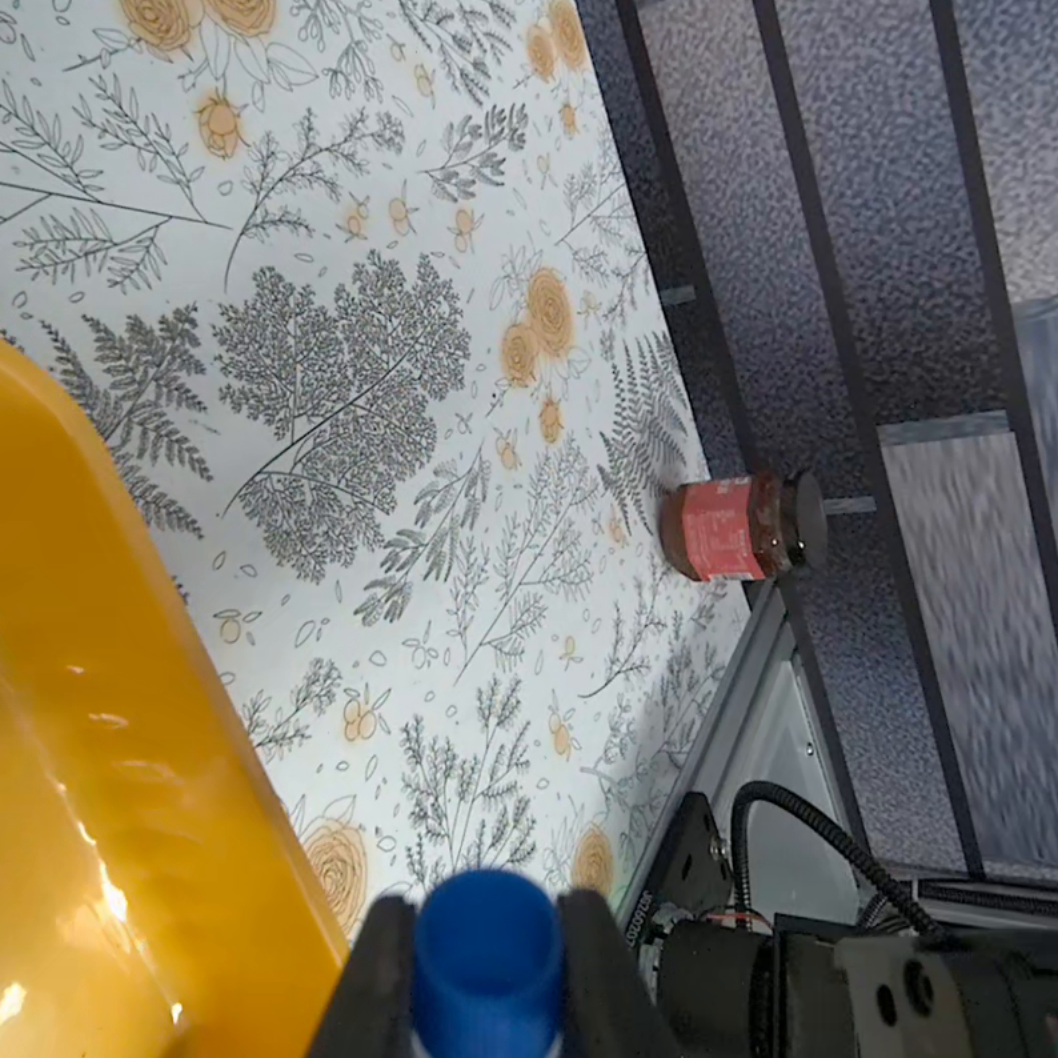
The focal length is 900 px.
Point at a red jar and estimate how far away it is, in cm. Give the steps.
Pixel: (741, 528)
Edge pixels: (659, 540), (824, 516)
Apparent size = √((824 − 659)² + (540 − 516)²) = 167 px
True size ≈ 9.3 cm
Depth = focal length × true size ÷ apparent size = 900 × 9.3 ÷ 167 = 50.1 cm
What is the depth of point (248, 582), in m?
0.300
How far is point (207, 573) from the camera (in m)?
0.287
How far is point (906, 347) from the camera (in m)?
0.585
